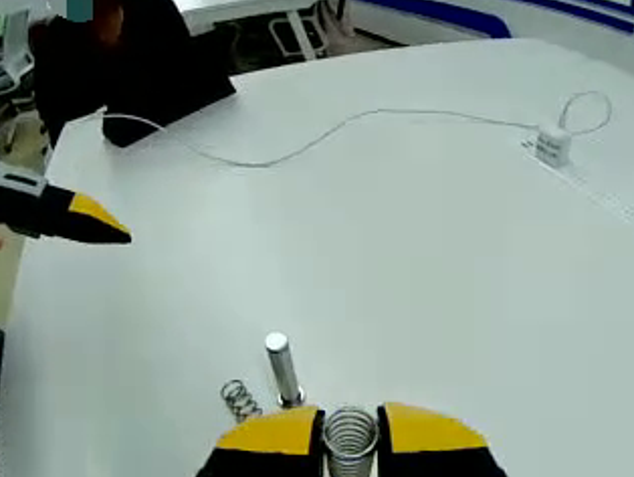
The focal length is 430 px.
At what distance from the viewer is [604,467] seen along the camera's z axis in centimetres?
17.7

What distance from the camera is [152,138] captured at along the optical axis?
1.857 ft

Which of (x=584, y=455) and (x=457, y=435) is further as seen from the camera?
(x=584, y=455)

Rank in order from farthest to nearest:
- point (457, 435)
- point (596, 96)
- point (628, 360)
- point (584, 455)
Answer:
point (596, 96) → point (628, 360) → point (584, 455) → point (457, 435)

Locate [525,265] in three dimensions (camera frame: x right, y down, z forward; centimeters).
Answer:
(16.8, 2.4, 31.5)

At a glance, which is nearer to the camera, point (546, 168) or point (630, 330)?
point (630, 330)

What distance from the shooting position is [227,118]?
59.6 centimetres

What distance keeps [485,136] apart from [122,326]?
456 millimetres

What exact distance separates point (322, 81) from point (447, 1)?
2791 mm

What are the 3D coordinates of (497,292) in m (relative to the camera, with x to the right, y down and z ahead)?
(0.134, 0.042, 0.297)

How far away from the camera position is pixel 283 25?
86.77 inches

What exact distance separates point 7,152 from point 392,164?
320.1 cm

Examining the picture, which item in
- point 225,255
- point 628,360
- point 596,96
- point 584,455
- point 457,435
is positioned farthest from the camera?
point 596,96

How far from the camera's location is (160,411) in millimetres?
241

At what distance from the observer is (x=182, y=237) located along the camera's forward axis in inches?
14.96

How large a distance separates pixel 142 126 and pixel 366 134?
0.320 meters

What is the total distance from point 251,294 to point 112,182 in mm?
276

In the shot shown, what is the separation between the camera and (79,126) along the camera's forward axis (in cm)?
65.1

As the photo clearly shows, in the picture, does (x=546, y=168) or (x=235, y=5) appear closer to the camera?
(x=546, y=168)

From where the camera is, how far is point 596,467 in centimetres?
17.9

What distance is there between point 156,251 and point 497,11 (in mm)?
2854

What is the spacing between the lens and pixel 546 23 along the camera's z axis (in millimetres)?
2052

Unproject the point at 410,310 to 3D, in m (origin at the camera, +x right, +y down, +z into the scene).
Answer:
(0.066, 0.051, 0.293)
